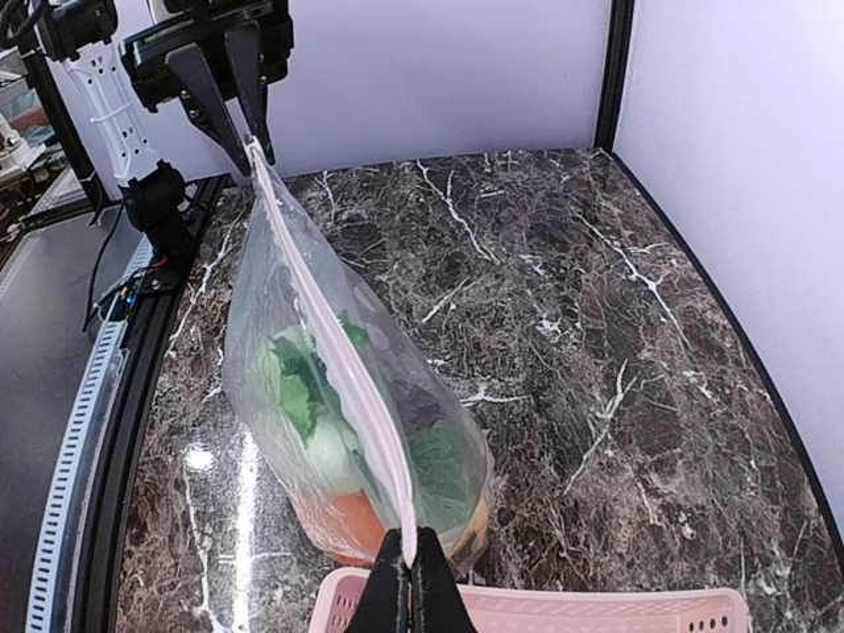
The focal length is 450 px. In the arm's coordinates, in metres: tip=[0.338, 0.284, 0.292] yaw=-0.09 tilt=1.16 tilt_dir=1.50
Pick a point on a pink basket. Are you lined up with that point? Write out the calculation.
Pink basket: at (496, 609)
Spot straight below the gripper: (428, 615)
Error right in the picture ≈ 0.050 m
Error up in the picture ≈ 0.001 m
Picture right, in the arm's axes = (cos(yaw), sin(yaw)) = (cos(-0.09), sin(-0.09)) = (0.996, -0.090)
Picture up, in the arm's axes = (-sin(yaw), cos(yaw)) = (0.090, 0.996)
Move = error right × picture right + error up × picture up = 0.050 × (0.996, -0.090) + 0.001 × (0.090, 0.996) = (0.050, -0.004) m
New position = tip + move = (0.338, 0.284) + (0.050, -0.004) = (0.388, 0.280) m
Length of the move = √(0.050² + (-0.004)²) = 0.050 m
Lined up (within 0.02 m)? 0.050 ≥ 0.02, so no
